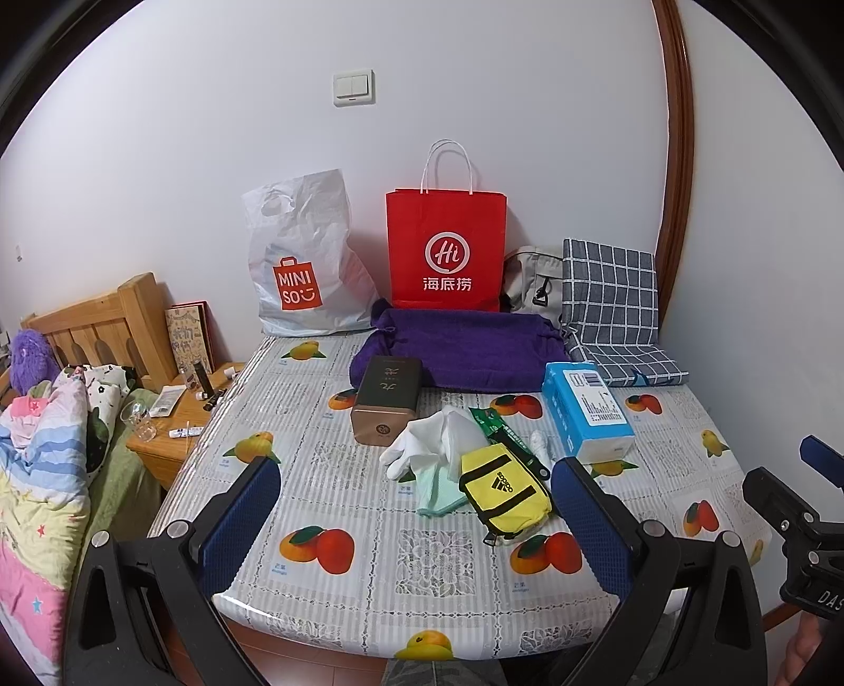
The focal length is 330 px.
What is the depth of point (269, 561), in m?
0.275
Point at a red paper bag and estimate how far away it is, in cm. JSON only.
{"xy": [446, 248], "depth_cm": 59.1}
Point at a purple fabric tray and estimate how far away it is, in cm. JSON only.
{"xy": [464, 351], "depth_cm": 59.0}
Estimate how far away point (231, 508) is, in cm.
7.3
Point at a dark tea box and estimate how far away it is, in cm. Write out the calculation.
Pixel: (388, 401)
Edges: (356, 396), (417, 406)
Size in the image = sqrt((417 - 356)**2 + (406 - 396)**2) = 62 px
True size ~ 7.8 cm
Depth = focal length * true size / size in the image = 330 * 7.8 / 62 = 41.5 cm
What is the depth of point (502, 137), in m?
0.557
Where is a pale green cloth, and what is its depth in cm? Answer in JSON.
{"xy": [441, 494], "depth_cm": 34.6}
